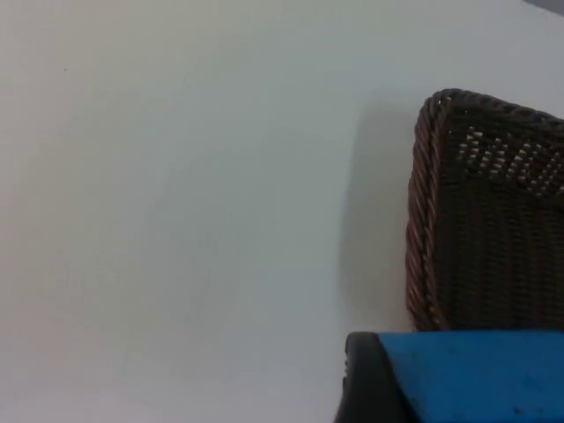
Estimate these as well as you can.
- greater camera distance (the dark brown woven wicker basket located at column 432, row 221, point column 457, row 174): Point column 457, row 174
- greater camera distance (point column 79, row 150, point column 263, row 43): Point column 263, row 43
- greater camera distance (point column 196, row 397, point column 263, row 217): Point column 263, row 217
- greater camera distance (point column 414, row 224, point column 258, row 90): Point column 258, row 90
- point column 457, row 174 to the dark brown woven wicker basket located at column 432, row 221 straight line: 10.5 centimetres
